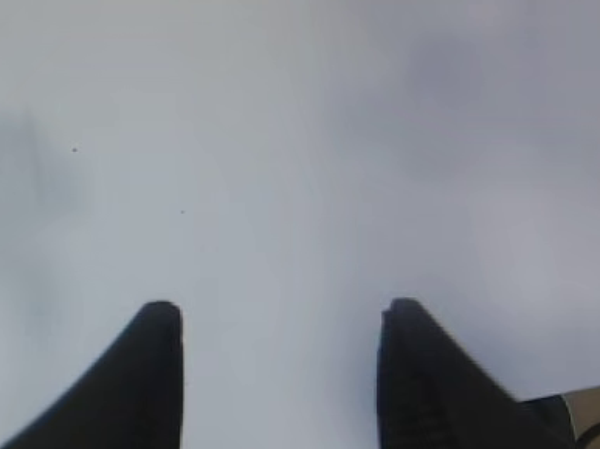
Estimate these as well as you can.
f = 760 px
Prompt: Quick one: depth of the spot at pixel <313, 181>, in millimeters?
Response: 341

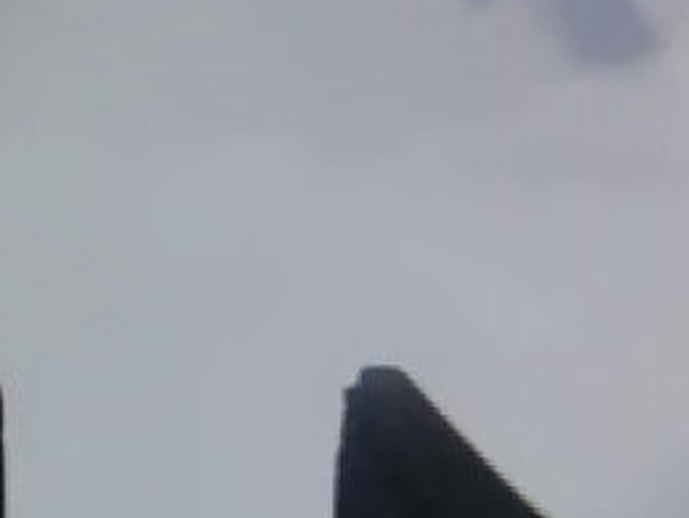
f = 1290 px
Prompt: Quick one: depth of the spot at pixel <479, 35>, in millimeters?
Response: 468

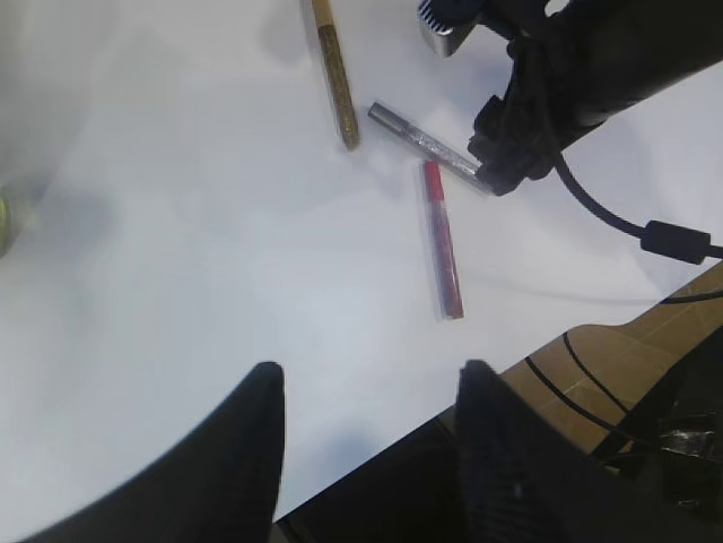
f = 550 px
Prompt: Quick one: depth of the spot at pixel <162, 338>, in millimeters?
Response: 396

